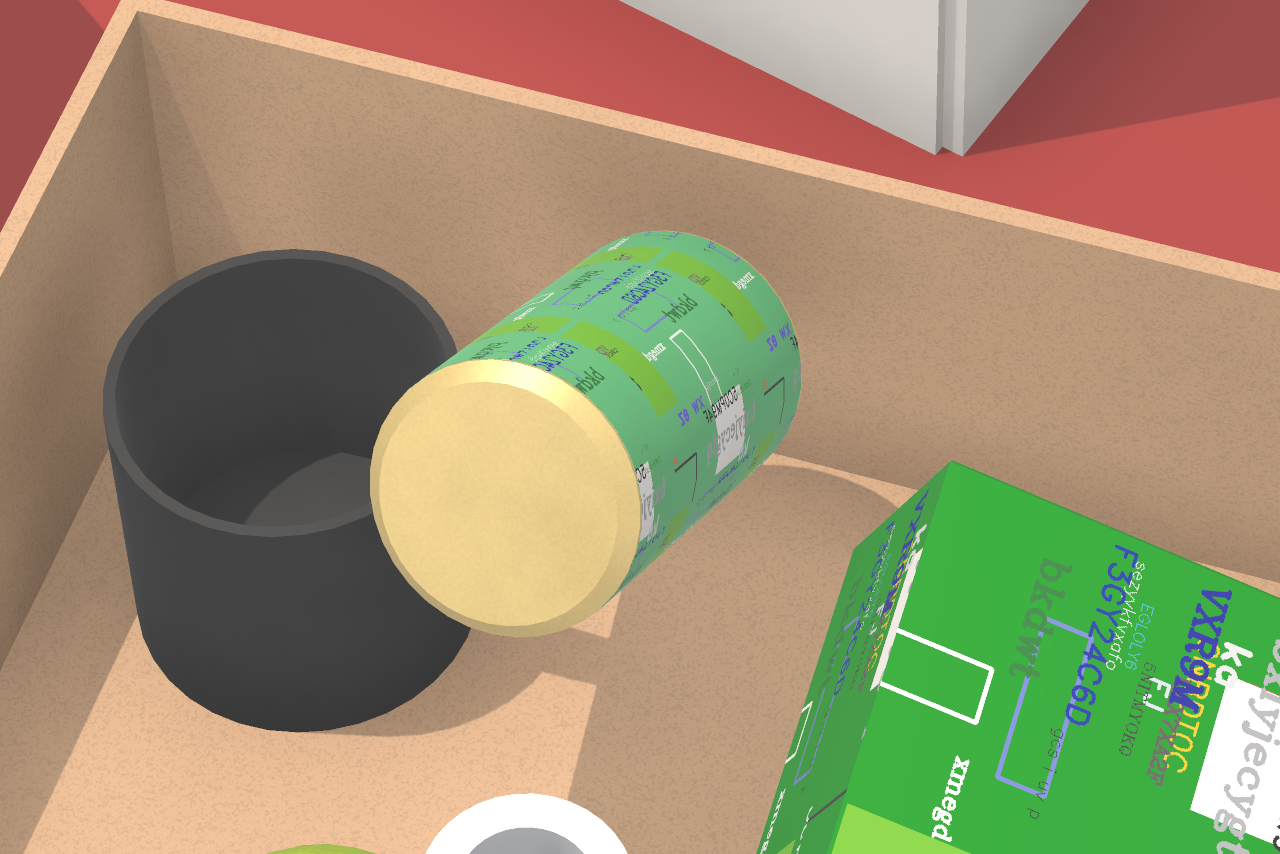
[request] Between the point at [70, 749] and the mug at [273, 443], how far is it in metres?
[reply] around 0.10 meters
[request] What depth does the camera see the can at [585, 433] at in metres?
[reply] around 1.28 meters
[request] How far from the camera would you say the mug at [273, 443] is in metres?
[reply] around 1.47 meters
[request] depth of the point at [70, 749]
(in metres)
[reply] around 1.42 meters
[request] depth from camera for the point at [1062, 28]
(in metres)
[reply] around 1.56 meters
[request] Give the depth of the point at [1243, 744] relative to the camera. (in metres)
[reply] around 1.28 meters
